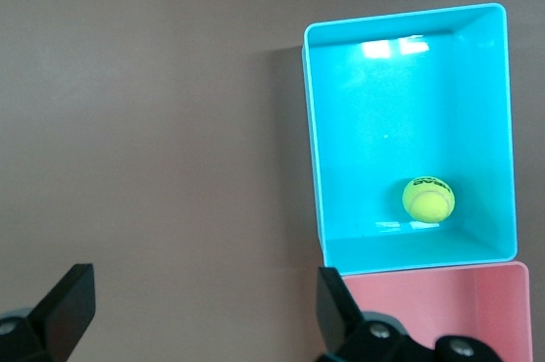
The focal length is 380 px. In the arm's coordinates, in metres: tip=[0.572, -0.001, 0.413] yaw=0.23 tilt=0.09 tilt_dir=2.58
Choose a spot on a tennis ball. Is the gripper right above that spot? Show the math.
Tennis ball: pixel (428, 197)
Where the gripper would land: (241, 162)
Offset right in the image ≈ 0.255 m
Offset up in the image ≈ -0.042 m
Image right, in the arm's axes = (cos(yaw), sin(yaw)) = (cos(0.23), sin(0.23)) = (0.974, 0.228)
Image up, in the arm's axes = (-sin(yaw), cos(yaw)) = (-0.228, 0.974)
Move = offset right × image right + offset up × image up = 0.255 × (0.974, 0.228) + (-0.042) × (-0.228, 0.974) = (0.258, 0.017) m
Target = tip + move = (0.572, -0.001) + (0.258, 0.017) = (0.830, 0.016) m
Distance to move = √(0.258² + 0.017²) = 0.259 m
Lined up (within 0.02 m)? 0.259 ≥ 0.02, so no
